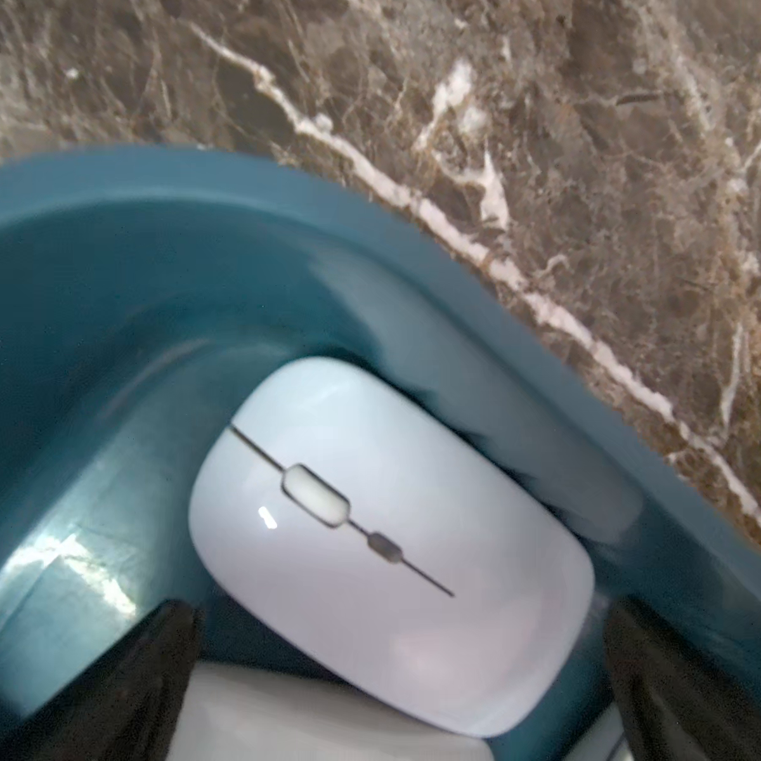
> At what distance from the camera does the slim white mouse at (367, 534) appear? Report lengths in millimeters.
About 93 mm
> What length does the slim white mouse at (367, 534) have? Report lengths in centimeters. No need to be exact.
About 10 cm
